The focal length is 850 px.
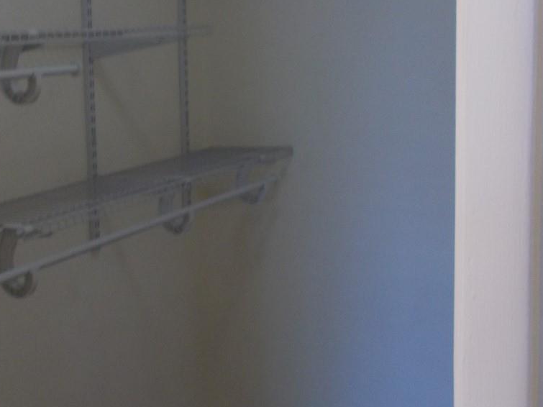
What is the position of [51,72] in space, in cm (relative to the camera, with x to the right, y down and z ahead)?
(-44, -26, 167)

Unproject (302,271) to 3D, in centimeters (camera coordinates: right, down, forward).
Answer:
(10, 21, 275)

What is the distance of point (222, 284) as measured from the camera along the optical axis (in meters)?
2.87

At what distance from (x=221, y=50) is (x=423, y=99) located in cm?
68

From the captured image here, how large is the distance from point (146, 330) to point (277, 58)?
3.05 ft

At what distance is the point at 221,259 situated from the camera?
285 cm

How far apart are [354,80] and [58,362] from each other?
1168 millimetres

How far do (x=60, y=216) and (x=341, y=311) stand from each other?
1.15 m

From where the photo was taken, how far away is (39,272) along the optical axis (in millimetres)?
2173

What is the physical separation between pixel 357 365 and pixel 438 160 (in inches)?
27.8

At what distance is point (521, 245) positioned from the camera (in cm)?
61

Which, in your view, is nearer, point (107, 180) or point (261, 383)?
point (107, 180)

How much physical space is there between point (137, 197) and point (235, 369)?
0.99 meters

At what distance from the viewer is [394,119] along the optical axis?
8.30 ft

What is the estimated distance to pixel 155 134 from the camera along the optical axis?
258 centimetres

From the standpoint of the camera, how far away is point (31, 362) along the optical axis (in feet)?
7.16

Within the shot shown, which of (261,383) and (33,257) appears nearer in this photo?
(33,257)

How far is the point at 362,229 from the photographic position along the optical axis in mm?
2641

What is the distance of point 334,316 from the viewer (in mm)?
2741

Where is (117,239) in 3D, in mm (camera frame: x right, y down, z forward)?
(-389, 88, 2158)
